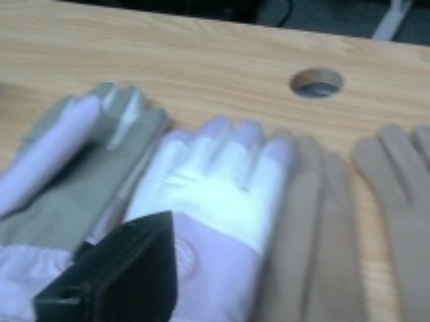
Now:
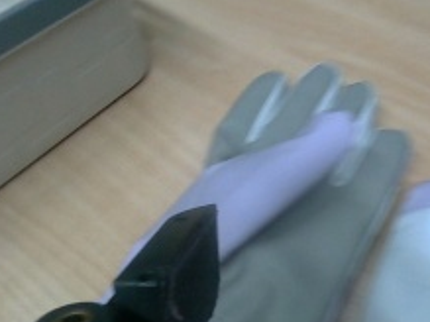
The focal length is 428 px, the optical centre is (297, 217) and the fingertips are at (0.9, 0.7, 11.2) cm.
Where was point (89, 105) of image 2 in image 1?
out of view
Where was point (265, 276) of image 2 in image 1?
[56, 208]
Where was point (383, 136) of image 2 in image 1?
[146, 113]
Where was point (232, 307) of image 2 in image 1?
[31, 230]
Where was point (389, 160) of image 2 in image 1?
[149, 126]
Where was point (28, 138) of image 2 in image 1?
out of view
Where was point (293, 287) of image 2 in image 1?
[75, 210]
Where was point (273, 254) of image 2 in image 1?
[62, 195]
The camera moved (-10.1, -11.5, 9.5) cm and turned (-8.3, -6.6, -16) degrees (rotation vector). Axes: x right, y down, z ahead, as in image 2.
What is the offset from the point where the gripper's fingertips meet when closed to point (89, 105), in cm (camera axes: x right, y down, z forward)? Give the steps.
Same point in image 1: out of view, so can't triangulate
Depth by eye: about 27.7 cm
Right of the camera = (x - centre x) * depth / focal length = (89 - 297) * 27.7 / 428 = -13.5 cm
Down from the camera = (y - centre y) * depth / focal length = (105 - 217) * 27.7 / 428 = -7.2 cm
From the fingertips = (right, down, depth) - fingertips = (-13.5, -7.2, 27.7) - (0.9, 0.7, 11.2) = (-14.4, -7.9, 16.5) cm
Would closing now pinch that exact spot? no
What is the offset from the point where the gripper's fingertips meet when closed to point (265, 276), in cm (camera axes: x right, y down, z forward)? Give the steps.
Same point in image 1: (56, 208)
Lens distortion: small
Without the rotation = (56, 208) rotated by (8.3, 6.6, 16) degrees = (132, 90)
Shift in y = 90 - 276 = -186 px
Pixels from centre = 90 - 217 = -127 px
Depth = (focal length * move down - pixels from centre * move ahead) / shift = (428 * (-11.5) - (-127) * 9.5) / (-186) = (-4922 - (-1206.5)) / (-186) = -3715.5 / (-186) = 20.0 cm
Right of the camera = (x - centre x) * depth / focal length = (265 - 297) * 20.0 / 428 = -1.5 cm
Down from the camera = (y - centre y) * depth / focal length = (276 - 217) * 20.0 / 428 = 2.8 cm
From the fingertips = (right, down, depth) - fingertips = (-1.5, 2.8, 20.0) - (0.9, 0.7, 11.2) = (-2.4, 2.1, 8.8) cm
Would closing now pinch that exact spot? no
